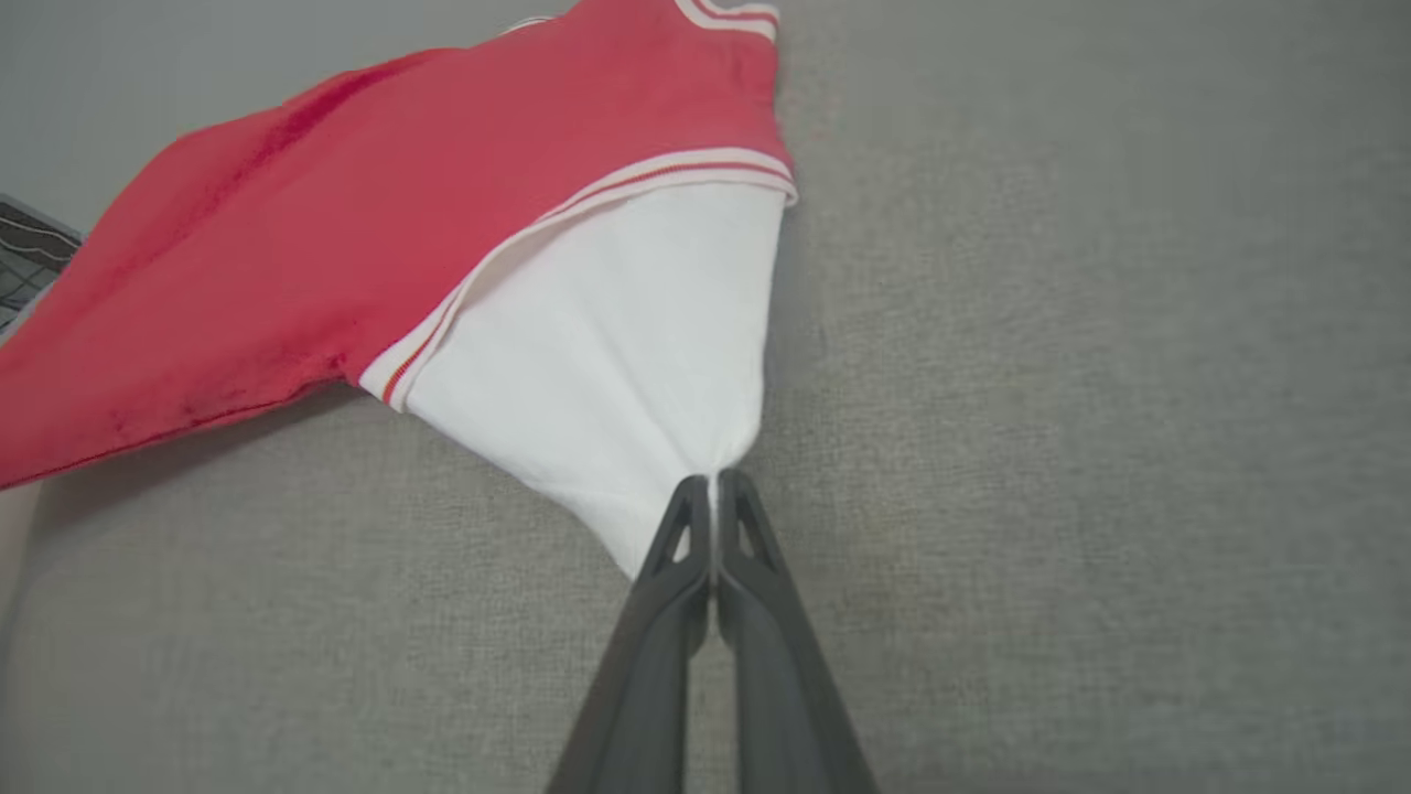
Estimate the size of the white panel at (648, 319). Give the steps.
True size ≈ 10.9 cm
Edges: (525, 484), (750, 185)
Size in the image = √((750 - 525)² + (484 - 185)²) = 374 px
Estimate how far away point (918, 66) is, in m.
0.177
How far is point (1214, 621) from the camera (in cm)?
10.5
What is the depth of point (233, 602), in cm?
18.8
